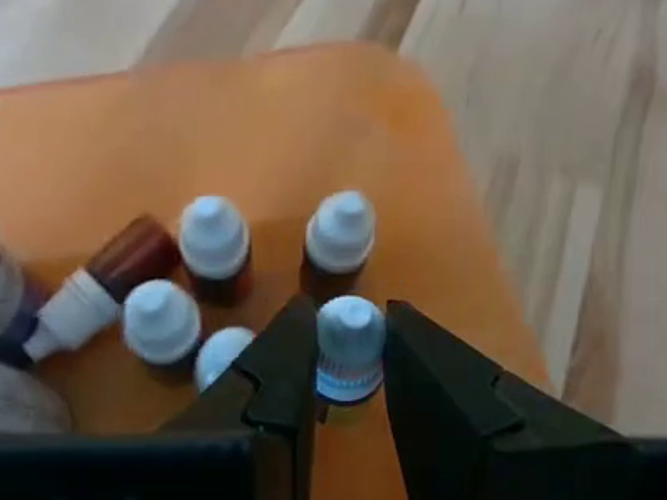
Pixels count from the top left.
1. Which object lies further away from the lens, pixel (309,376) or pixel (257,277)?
pixel (257,277)
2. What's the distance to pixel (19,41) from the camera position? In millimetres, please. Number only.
206
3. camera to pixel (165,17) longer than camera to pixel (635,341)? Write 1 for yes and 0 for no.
1
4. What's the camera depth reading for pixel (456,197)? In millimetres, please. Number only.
198
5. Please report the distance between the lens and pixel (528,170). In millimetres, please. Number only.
211
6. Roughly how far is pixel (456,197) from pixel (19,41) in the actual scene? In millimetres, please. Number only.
180
